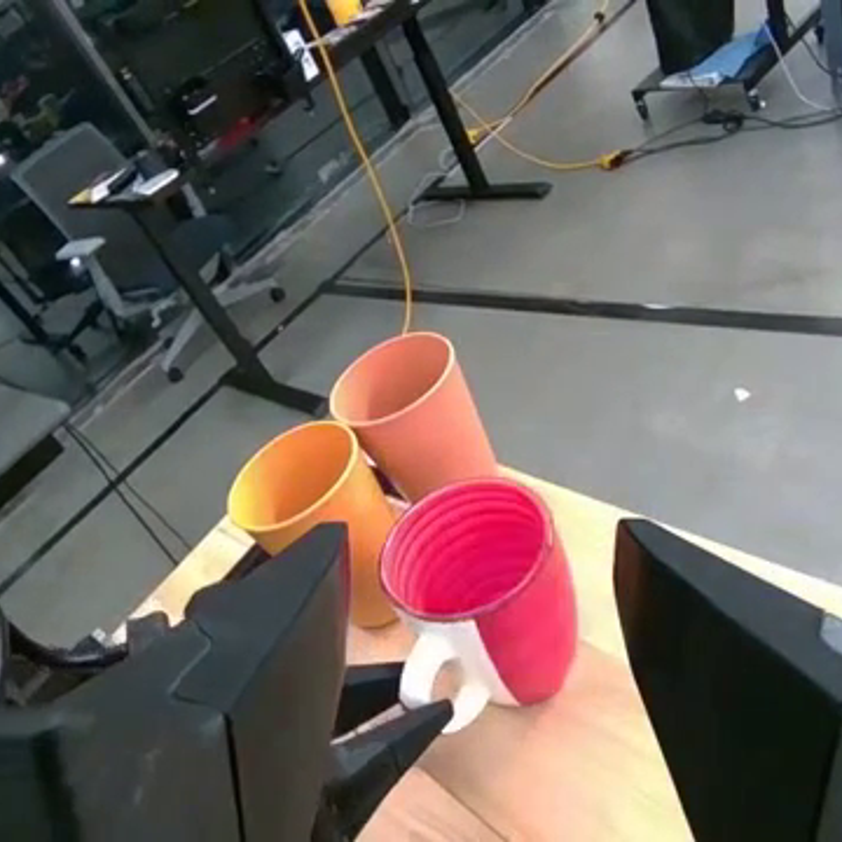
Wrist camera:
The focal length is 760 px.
(1) Determine whether the red mug @ (475, 571) is within 60 centimetres of the end-effector fingertips.
Solution: Yes
